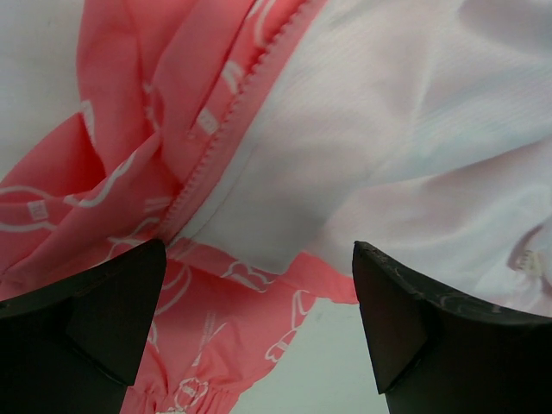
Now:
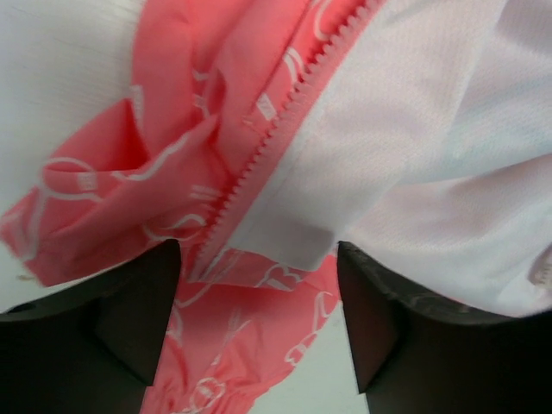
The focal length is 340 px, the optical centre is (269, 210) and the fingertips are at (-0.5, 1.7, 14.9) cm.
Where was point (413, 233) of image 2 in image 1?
[385, 232]
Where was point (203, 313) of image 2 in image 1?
[177, 319]
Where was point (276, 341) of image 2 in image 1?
[255, 340]
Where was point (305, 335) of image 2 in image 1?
[285, 333]
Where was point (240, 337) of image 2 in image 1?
[218, 338]
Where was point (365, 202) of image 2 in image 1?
[333, 206]
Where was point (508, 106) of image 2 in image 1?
[476, 102]
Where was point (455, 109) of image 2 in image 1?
[418, 108]
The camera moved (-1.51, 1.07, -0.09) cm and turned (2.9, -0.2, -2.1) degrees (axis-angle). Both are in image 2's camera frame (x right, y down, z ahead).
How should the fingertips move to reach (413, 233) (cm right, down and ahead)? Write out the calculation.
In image 1: (385, 232)
Lens distortion: small
Corrected for the turn = (385, 232) rotated by (-2.9, 0.2, 2.1) degrees = (386, 254)
Disparity in x = 386 − 413 = -27 px
Pixels from centre = 386 − 269 = 117 px
Depth = (focal length × move right − pixels from centre × move ahead) / disparity = (340 × (-1.51) − 117 × (-0.09)) / (-27) = (-513.4 − (-10.53)) / (-27) = -502.87 / (-27) = 18.6 cm
Right of the camera = (x − centre x) × depth / focal length = (413 − 269) × 18.6 / 340 = 7.9 cm
Down from the camera = (y − centre y) × depth / focal length = (233 − 210) × 18.6 / 340 = 1.3 cm
From the fingertips = (right, down, depth) − fingertips = (7.9, 1.3, 18.6) − (-0.5, 1.7, 14.9) = (8.4, -0.4, 3.7) cm
Would closing now pinch that exact spot? no
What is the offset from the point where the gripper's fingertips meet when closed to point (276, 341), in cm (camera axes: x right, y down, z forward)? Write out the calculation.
In image 1: (255, 340)
Lens distortion: small
Corrected for the turn = (255, 340) rotated by (-2.9, 0.2, 2.1) degrees = (251, 360)
Disparity in x = 251 − 276 = -25 px
Pixels from centre = 251 − 269 = -18 px
Depth = (focal length × move right − pixels from centre × move ahead) / disparity = (340 × (-1.51) − (-18) × (-0.09)) / (-25) = (-513.4 − 1.62) / (-25) = -515.02 / (-25) = 20.6 cm
Right of the camera = (x − centre x) × depth / focal length = (276 − 269) × 20.6 / 340 = 0.4 cm
Down from the camera = (y − centre y) × depth / focal length = (341 − 210) × 20.6 / 340 = 7.9 cm
From the fingertips = (right, down, depth) − fingertips = (0.4, 7.9, 20.6) − (-0.5, 1.7, 14.9) = (0.9, 6.2, 5.7) cm
Would closing now pinch that exact spot? no
